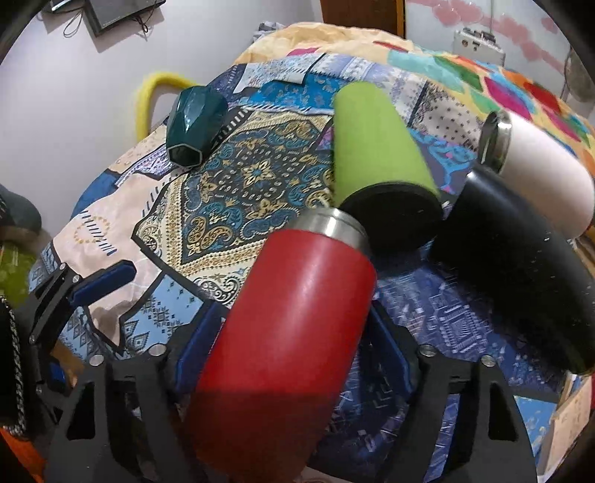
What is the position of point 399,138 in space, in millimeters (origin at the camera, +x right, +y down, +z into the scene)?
(65, -65, 117)

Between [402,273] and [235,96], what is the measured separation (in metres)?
0.594

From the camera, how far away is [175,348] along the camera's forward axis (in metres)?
0.072

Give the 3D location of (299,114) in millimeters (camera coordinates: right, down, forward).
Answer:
(11, -165, 255)

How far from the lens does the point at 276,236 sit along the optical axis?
3.91 inches

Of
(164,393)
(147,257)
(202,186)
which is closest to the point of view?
(164,393)

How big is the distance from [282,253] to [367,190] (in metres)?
0.049

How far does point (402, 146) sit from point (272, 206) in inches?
4.21

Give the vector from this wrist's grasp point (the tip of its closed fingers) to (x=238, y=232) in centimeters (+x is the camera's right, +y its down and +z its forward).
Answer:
(-4.2, -4.8, 4.6)

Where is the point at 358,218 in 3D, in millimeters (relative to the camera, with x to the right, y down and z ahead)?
(35, -15, 115)

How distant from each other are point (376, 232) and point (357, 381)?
0.276 feet

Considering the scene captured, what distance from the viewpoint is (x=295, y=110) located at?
0.265m

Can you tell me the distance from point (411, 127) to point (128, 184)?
0.472m

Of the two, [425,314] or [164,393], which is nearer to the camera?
[164,393]

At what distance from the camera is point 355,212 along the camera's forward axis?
111mm

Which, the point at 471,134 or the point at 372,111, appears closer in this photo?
the point at 372,111

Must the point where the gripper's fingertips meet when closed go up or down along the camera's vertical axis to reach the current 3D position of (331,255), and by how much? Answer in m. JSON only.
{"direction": "up", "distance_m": 0.033}

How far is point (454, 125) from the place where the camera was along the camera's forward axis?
30.3 centimetres

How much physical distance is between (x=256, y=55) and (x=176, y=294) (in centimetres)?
69.0

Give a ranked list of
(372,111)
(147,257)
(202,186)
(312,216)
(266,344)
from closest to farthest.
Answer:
(266,344) < (312,216) < (372,111) < (147,257) < (202,186)

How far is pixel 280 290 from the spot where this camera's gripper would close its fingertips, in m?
0.051

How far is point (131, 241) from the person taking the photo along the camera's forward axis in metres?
0.192

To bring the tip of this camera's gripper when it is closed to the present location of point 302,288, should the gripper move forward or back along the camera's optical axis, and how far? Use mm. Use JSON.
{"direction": "back", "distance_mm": 47}

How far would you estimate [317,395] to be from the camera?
0.070 m

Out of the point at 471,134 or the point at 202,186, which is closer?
the point at 202,186

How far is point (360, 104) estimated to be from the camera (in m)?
0.151

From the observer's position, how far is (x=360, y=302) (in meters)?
0.088
